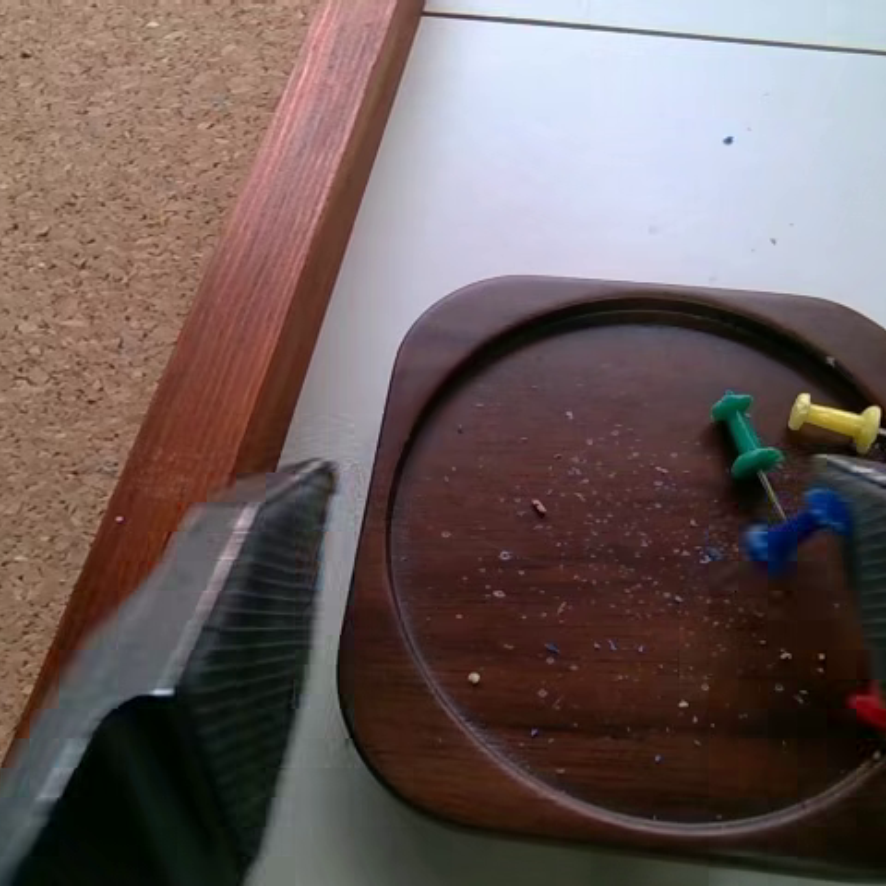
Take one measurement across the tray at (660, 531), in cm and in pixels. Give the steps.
Physical span ~ 8.7 cm
Opposite edges: (637, 851), (679, 289)
Apparent span = sqrt((679 - 637)**2 + (851 - 289)**2) = 564 px
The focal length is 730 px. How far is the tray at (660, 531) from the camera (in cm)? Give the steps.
Depth = focal length * physical span / apparent span = 730 * 8.7 / 564 = 11.3 cm
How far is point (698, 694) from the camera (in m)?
0.100
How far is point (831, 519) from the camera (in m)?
0.097
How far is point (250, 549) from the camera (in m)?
0.070
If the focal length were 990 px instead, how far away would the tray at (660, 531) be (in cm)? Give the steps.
Depth = focal length * physical span / apparent span = 990 * 8.7 / 564 = 15.3 cm
